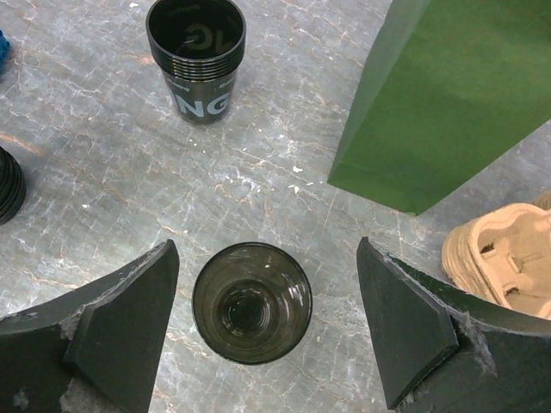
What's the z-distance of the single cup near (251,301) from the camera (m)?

0.359 m.

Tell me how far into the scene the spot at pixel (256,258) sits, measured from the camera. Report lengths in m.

0.305 m.

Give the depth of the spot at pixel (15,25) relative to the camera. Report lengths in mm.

448 mm.

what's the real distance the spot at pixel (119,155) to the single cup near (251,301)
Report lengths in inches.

8.4 in.

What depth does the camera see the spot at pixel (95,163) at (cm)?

39.5 cm.

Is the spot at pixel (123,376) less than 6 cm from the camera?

Nope.

